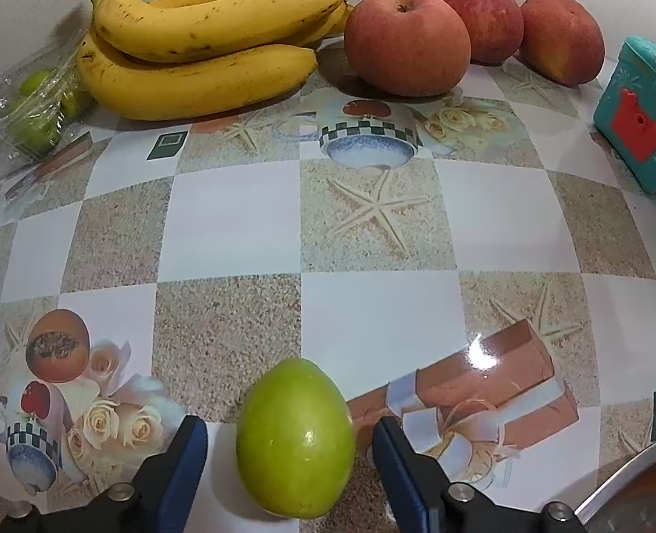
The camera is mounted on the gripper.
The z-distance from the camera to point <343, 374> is thirteen centimetres.
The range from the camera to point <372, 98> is twenty centimetres.
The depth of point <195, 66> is eighteen centimetres.
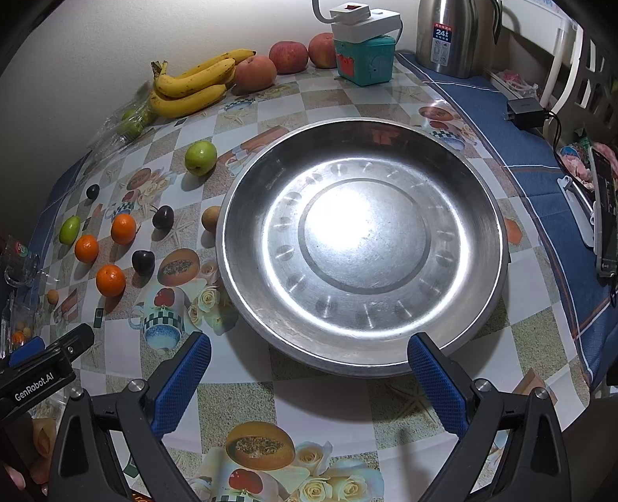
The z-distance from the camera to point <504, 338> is fourteen centimetres.
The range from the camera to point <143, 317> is nineteen centimetres.
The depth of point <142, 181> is twenty-nine centimetres.
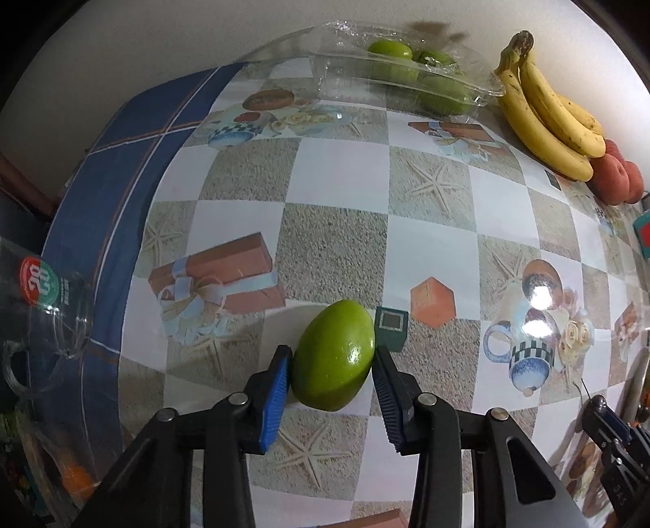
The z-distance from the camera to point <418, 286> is fourteen centimetres.
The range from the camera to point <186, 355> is fourteen centimetres.
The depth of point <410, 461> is twelve centimetres.
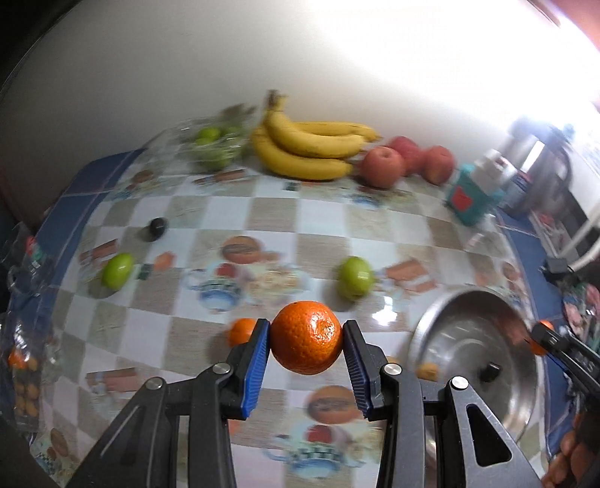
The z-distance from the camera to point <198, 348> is twenty-one centimetres.
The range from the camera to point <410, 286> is twenty-seven centimetres.
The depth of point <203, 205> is thirty-one centimetres.
